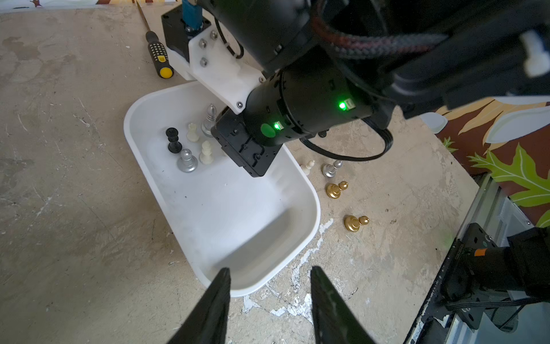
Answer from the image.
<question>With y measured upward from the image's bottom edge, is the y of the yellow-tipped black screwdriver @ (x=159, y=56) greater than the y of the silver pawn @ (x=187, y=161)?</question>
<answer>Yes</answer>
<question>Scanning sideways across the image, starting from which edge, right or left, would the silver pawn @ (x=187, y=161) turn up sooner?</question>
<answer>Left</answer>
